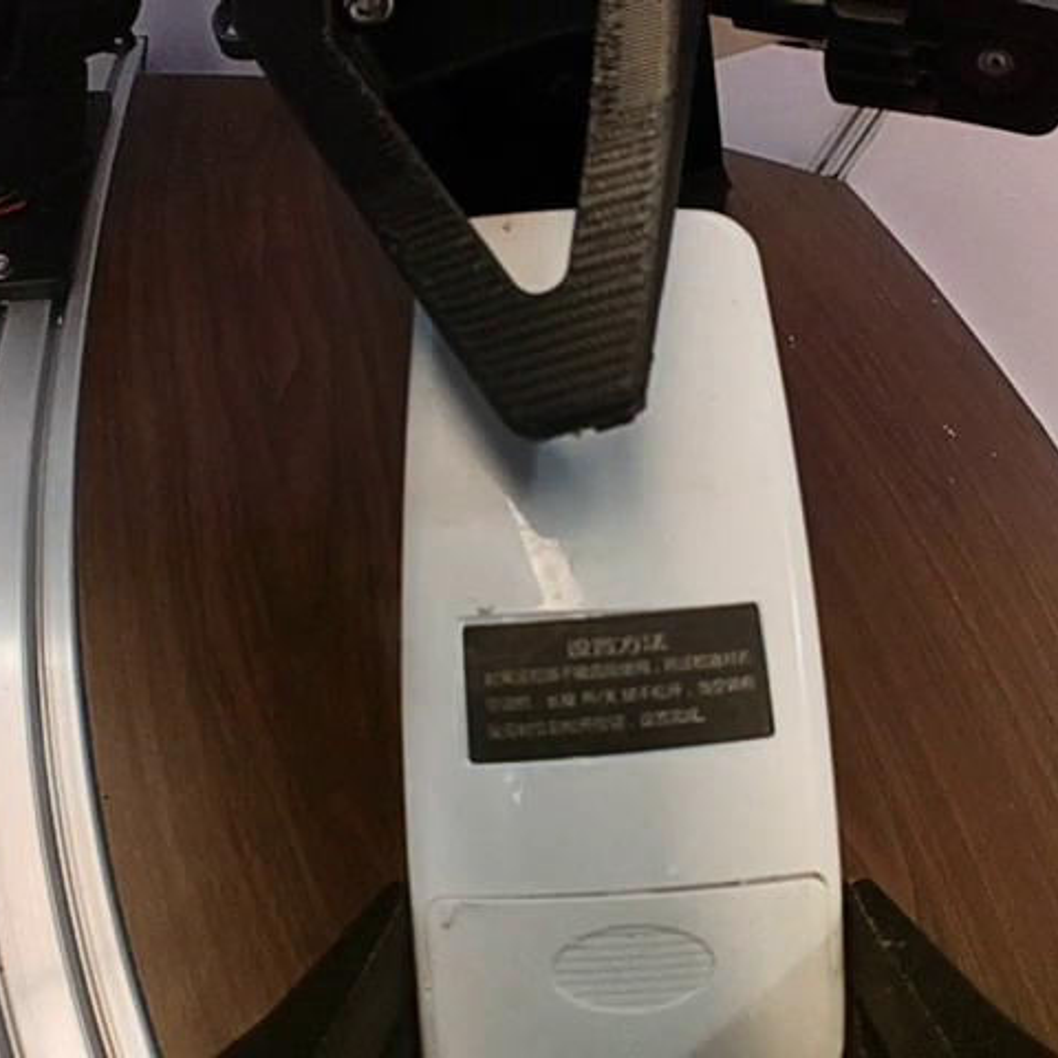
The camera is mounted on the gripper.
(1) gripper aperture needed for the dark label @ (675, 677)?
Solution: 1.6cm.
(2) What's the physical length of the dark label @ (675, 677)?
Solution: 3.5cm.
